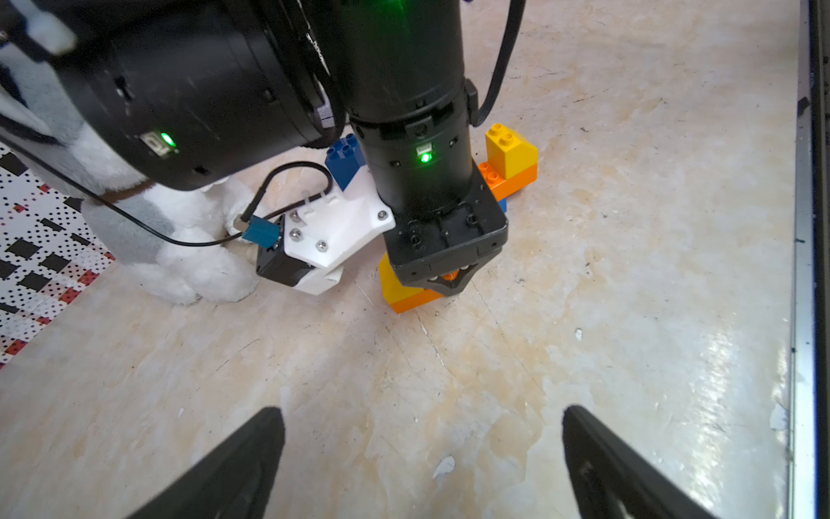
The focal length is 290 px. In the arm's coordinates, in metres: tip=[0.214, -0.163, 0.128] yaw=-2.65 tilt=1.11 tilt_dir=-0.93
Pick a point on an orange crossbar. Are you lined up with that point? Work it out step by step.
Orange crossbar: pixel (510, 182)
Where the gripper would land, going straight down: (473, 450)
Gap right in the image ≈ 0.058 m
Gap up in the image ≈ 0.182 m
Image right, in the arm's axes = (cos(yaw), sin(yaw)) = (cos(-2.65), sin(-2.65)) = (-0.882, -0.472)
Image up, in the arm's axes = (-sin(yaw), cos(yaw)) = (0.472, -0.882)
Move = gap right × image right + gap up × image up = 0.058 × (-0.882, -0.472) + 0.182 × (0.472, -0.882) = (0.035, -0.188) m
Target = tip + move = (0.214, -0.163) + (0.035, -0.188) = (0.249, -0.351) m
Distance to move = √(0.035² + (-0.188)²) = 0.191 m
Lined up (within 0.02 m)? 0.191 ≥ 0.02, so no
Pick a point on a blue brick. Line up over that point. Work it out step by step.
Blue brick: pixel (343, 157)
Where the gripper would land, going straight down: (473, 450)
Gap right in the image ≈ -0.086 m
Gap up in the image ≈ 0.216 m
Image right, in the arm's axes = (cos(yaw), sin(yaw)) = (cos(-2.65), sin(-2.65)) = (-0.882, -0.472)
Image up, in the arm's axes = (-sin(yaw), cos(yaw)) = (0.472, -0.882)
Move = gap right × image right + gap up × image up = -0.086 × (-0.882, -0.472) + 0.216 × (0.472, -0.882) = (0.178, -0.150) m
Target = tip + move = (0.214, -0.163) + (0.178, -0.150) = (0.392, -0.313) m
Distance to move = √(0.178² + (-0.150)²) = 0.233 m
Already lined up (within 0.02 m)? 0.233 ≥ 0.02, so no
